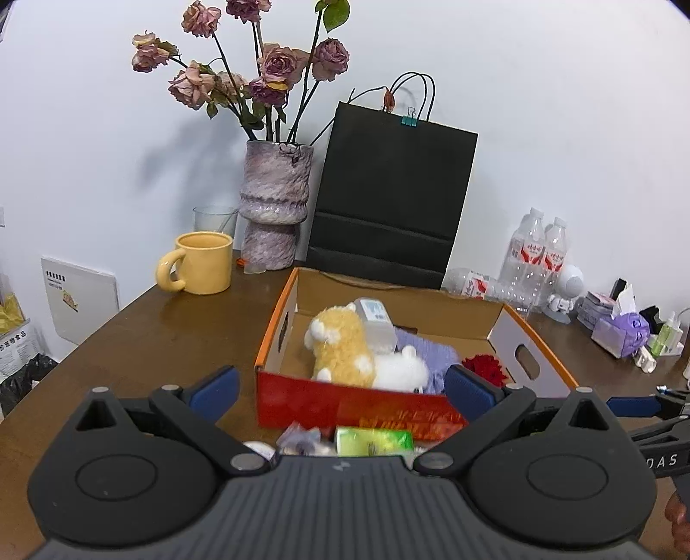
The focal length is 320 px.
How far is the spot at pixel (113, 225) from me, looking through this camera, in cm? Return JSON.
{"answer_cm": 71.0}
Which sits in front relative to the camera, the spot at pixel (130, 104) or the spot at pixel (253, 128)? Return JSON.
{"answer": "spot at pixel (253, 128)"}
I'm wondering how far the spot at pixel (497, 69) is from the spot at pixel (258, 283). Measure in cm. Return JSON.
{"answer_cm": 66.2}
